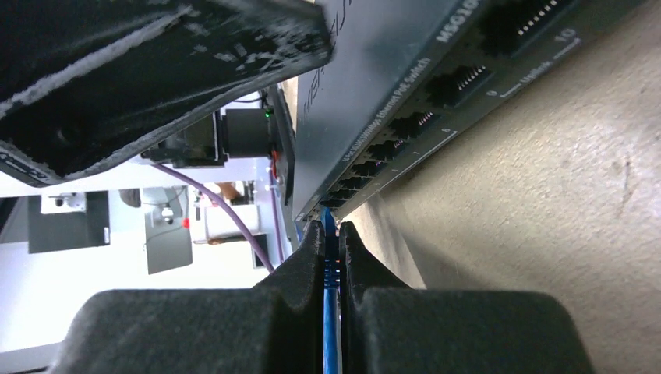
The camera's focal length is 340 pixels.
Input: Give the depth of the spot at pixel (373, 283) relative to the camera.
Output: around 81mm
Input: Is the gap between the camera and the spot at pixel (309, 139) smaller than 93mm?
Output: no
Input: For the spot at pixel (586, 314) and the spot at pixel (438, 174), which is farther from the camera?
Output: the spot at pixel (438, 174)
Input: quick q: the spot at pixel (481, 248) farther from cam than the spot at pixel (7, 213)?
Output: no
